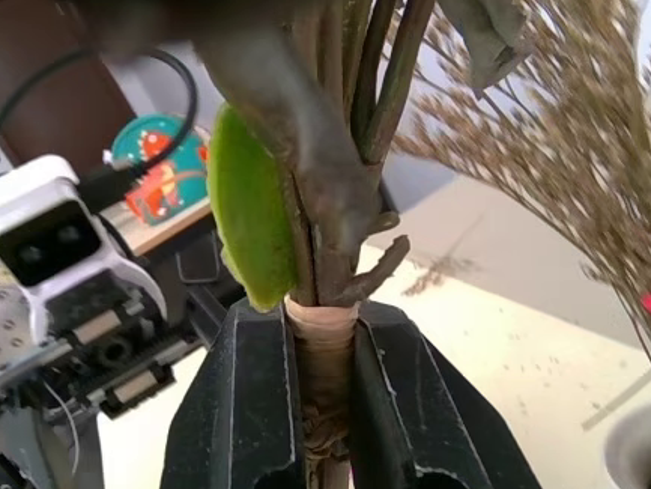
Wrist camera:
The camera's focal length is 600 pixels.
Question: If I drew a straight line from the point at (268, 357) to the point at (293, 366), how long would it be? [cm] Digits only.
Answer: 0.3

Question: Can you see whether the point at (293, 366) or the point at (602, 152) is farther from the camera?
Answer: point at (602, 152)

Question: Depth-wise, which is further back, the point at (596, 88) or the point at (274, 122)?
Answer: point at (596, 88)

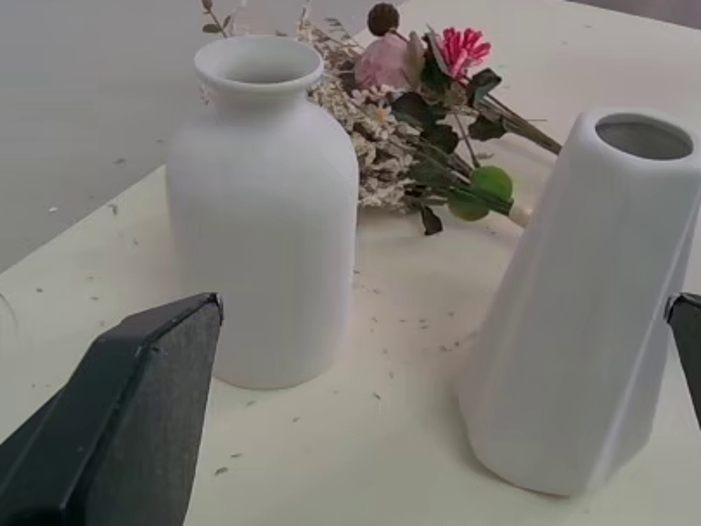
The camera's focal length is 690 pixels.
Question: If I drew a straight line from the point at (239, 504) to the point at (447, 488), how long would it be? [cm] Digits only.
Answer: 7.9

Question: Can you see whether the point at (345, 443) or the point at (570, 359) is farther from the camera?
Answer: point at (345, 443)

